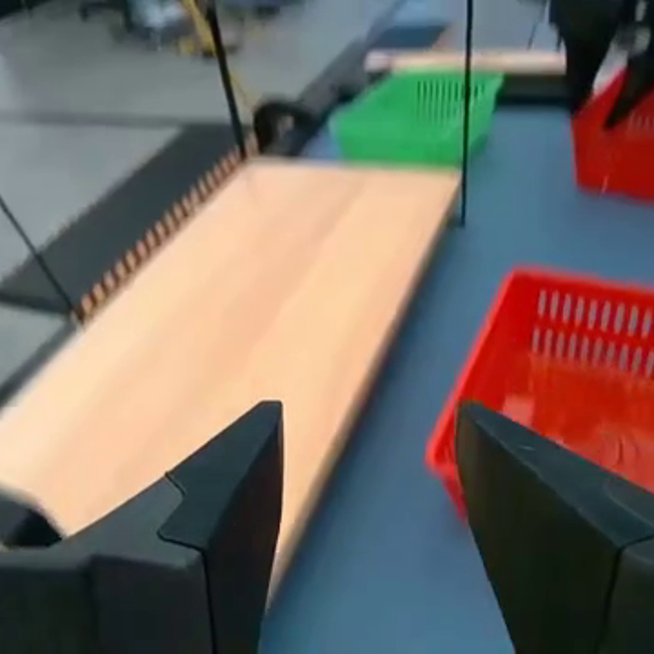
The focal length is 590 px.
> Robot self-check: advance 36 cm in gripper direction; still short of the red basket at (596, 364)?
no
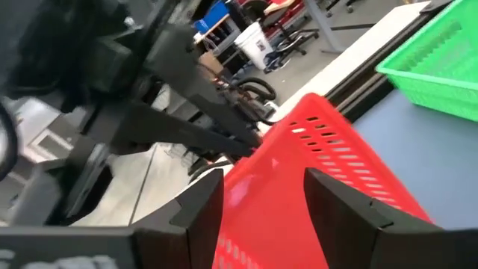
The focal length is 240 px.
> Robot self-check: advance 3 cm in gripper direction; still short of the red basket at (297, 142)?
yes
